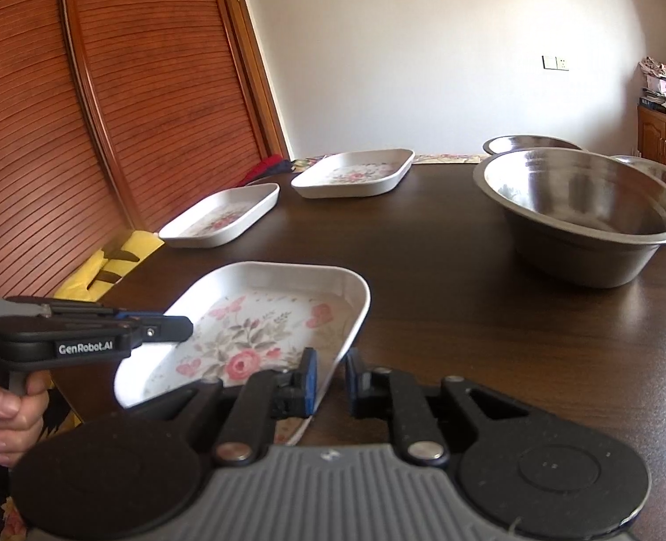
Behind the surface at (258, 398), at a greater camera distance, sits the surface at (321, 269), by 106 millimeters.
From the viewpoint of this photo, the surface at (460, 219) is 268 millimeters away.
The surface at (159, 269) appears at a camera distance of 338 millimeters.
